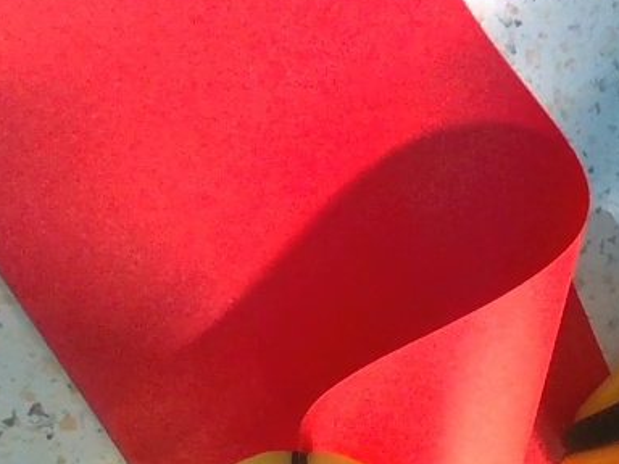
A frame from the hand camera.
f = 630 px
In three-dimensional space, how far apart are the spot at pixel (73,273) and the spot at pixel (8,331) in cm? Number only. -> 1.3
Estimate how far the spot at pixel (286,416) lies from the spot at pixel (31,213) in the physical scene. In cm, please. Number only. -> 5.4
Is the camera more than 15 cm away from the spot at pixel (216,281)? -> no
